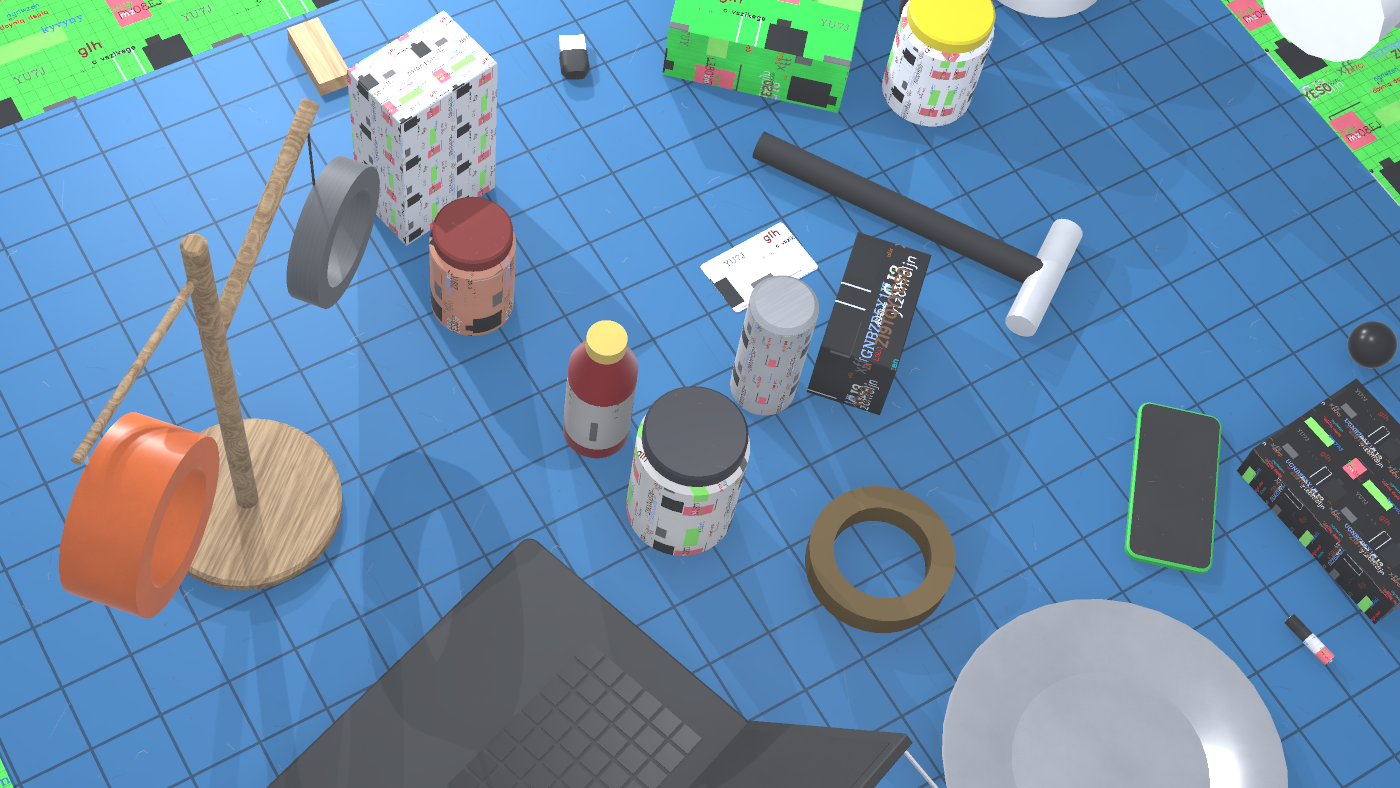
Seen from the camera, the jar located at 472,266 lies at a depth of 1.54 metres.
The depth of the ball located at 1372,344 is 1.67 metres.
The point at 552,702 appears at a camera distance of 1.47 metres.
